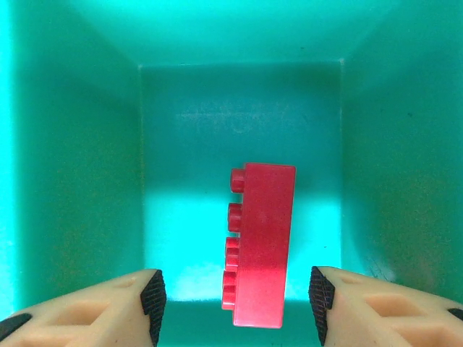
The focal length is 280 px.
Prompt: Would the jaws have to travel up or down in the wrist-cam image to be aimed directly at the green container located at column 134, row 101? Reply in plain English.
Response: Direction: up.

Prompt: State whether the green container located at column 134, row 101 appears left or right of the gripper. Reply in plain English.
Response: left

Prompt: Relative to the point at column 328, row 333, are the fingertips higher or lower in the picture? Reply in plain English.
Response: In the picture, the fingertips appear higher than the point at column 328, row 333.

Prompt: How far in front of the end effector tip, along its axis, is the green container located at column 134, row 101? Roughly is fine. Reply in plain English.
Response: 68 mm or so.

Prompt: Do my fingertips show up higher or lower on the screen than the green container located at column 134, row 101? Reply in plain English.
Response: In the photo, the fingertips appear lower than the green container located at column 134, row 101.

